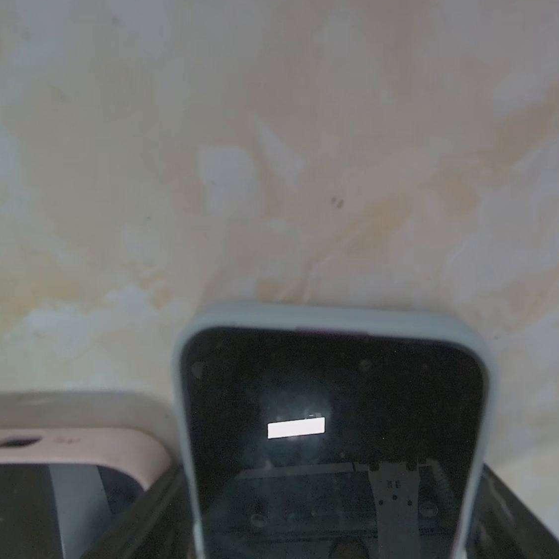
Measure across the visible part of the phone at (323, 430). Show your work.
Physical span ≈ 7.3 cm
Edges: (179, 430), (490, 430)
Span in pixels = 490 - 179 = 311 px
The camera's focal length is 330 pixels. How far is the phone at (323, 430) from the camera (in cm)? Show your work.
Depth = focal length · physical span / span in pixels = 330 · 7.3 / 311 = 7.7 cm
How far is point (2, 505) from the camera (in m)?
0.09
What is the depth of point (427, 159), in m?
0.07
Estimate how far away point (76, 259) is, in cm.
7.9
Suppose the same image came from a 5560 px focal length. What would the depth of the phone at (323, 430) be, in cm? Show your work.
Depth = focal length · physical span / span in pixels = 5560 · 7.3 / 311 = 130.5 cm
